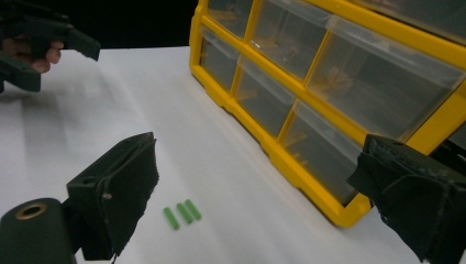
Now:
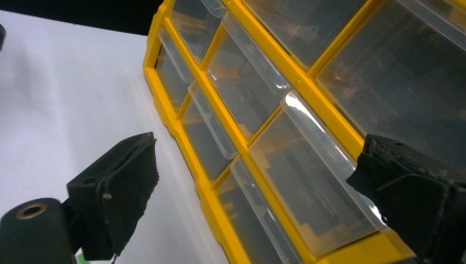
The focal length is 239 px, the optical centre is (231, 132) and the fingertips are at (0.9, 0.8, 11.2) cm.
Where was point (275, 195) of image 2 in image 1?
[340, 115]
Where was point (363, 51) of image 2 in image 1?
out of view
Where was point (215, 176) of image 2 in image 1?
[278, 129]
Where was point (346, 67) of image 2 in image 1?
out of view
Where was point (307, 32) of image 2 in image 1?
out of view
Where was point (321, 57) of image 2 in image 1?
out of view
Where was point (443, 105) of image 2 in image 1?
out of view
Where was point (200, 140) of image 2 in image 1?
[256, 105]
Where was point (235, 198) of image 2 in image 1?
[300, 148]
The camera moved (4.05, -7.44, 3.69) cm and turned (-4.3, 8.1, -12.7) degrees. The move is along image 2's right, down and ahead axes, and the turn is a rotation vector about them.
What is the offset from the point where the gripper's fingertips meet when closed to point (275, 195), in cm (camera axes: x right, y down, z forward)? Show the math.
Same point in image 1: (340, 115)
Lens distortion: small
With the camera's turn undone = (340, 115) rotated by (4.3, -8.1, 12.7) degrees = (305, 118)
Parallax in y = 118 - 195 = -77 px
Pixels from centre = 118 - 132 = -14 px
Depth = (focal length * move down - pixels from centre * move ahead) / parallax = (239 * (-7.44) - (-14) * 3.69) / (-77) = (-1778.16 - (-51.66)) / (-77) = -1726.5 / (-77) = 22.4 cm
Right of the camera = (x - centre x) * depth / focal length = (275 - 231) * 22.4 / 239 = 4.1 cm
Down from the camera = (y - centre y) * depth / focal length = (195 - 132) * 22.4 / 239 = 5.9 cm
From the fingertips = (right, down, depth) - fingertips = (4.1, 5.9, 22.4) - (0.9, 0.8, 11.2) = (3.2, 5.1, 11.2) cm
Would the fingertips close on that exact spot? no
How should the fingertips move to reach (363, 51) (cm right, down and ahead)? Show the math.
Same point in image 1: out of view, so can't triangulate
Depth by eye ≈ 16.7 cm
Right of the camera = (x - centre x) * depth / focal length = (363 - 231) * 16.7 / 239 = 9.2 cm
Down from the camera = (y - centre y) * depth / focal length = (51 - 132) * 16.7 / 239 = -5.7 cm
From the fingertips = (right, down, depth) - fingertips = (9.2, -5.7, 16.7) - (0.9, 0.8, 11.2) = (8.3, -6.5, 5.5) cm
Would the fingertips close on that exact spot? no
